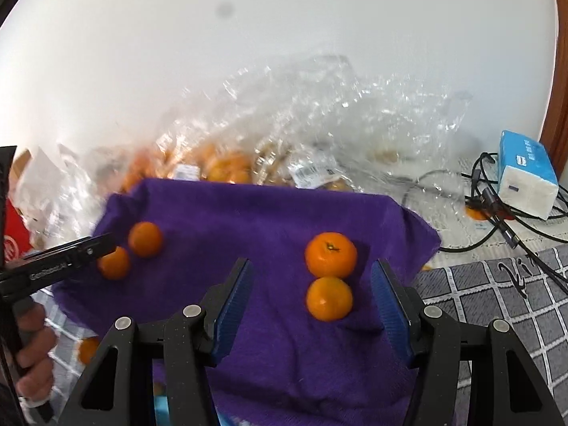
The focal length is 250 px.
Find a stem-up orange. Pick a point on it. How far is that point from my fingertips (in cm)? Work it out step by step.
Where the fingertips would meet: pixel (314, 268), depth: about 12.9 cm
Stem-up orange: pixel (331, 254), depth: about 18.7 cm
Forward = object depth - fingertip depth = 18.7 - 12.9 = 5.8 cm
Right of the fingertips: about 1.4 cm
Down from the fingertips: about 0.5 cm
Distance = sqrt(forward^2 + right^2 + down^2) = sqrt(5.8^2 + 1.4^2 + 0.5^2) = 6.0 cm
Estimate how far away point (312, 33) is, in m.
0.284
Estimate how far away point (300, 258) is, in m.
0.224
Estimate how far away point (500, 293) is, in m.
0.164
